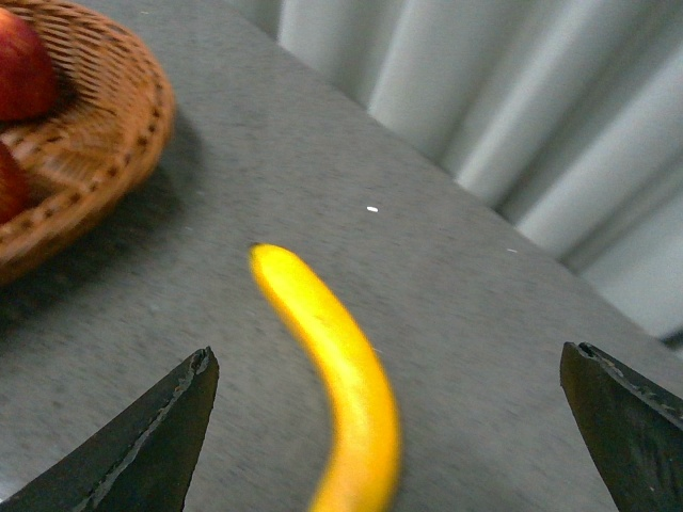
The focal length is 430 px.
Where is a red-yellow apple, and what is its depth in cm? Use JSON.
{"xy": [27, 72], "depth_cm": 29.2}
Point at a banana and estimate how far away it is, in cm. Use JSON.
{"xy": [359, 480], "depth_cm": 21.0}
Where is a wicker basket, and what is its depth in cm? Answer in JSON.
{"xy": [86, 154], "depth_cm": 30.4}
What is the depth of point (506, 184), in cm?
39.9
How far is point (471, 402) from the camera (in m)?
0.28
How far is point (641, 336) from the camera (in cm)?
36.5
